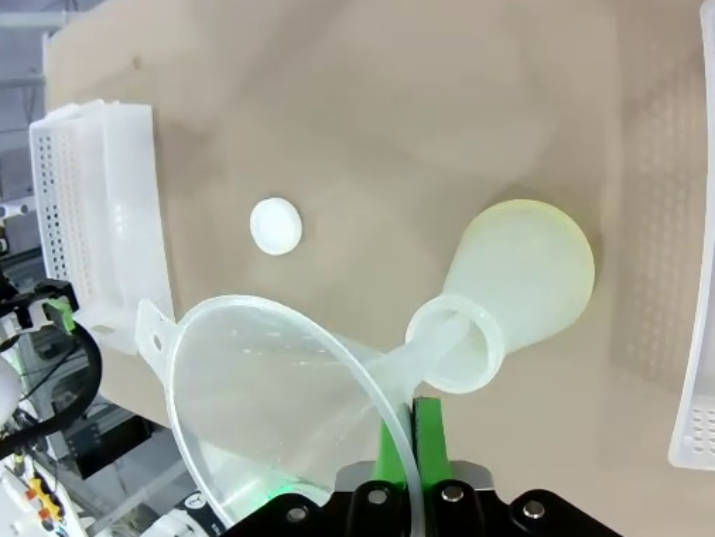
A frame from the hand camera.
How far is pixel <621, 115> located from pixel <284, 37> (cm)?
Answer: 29.1
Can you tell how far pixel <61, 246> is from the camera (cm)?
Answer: 63.1
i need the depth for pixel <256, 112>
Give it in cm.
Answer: 46.3
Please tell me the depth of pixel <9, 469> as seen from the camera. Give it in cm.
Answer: 177.8
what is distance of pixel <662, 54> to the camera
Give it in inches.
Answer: 11.1
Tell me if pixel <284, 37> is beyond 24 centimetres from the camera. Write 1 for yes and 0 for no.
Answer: 1
